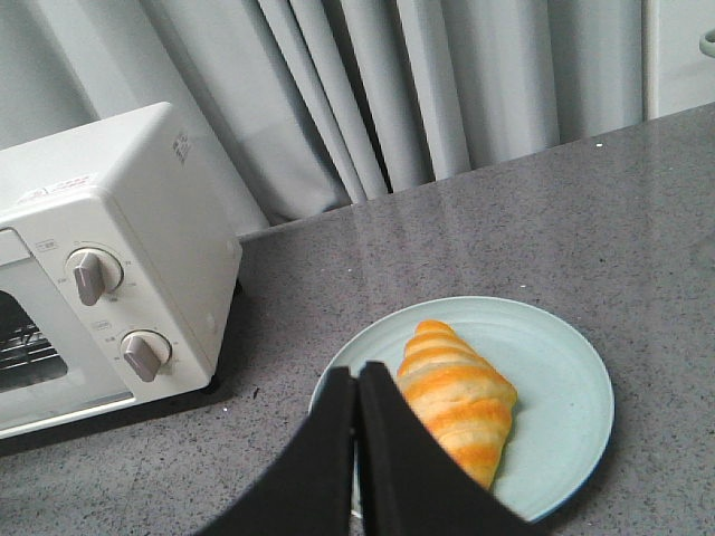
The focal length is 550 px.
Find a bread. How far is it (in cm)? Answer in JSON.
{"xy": [458, 400], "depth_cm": 33.3}
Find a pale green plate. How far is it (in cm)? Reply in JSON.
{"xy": [559, 381], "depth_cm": 37.3}
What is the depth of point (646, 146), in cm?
61.1
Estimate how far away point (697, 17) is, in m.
0.606
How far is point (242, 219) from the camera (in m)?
0.714
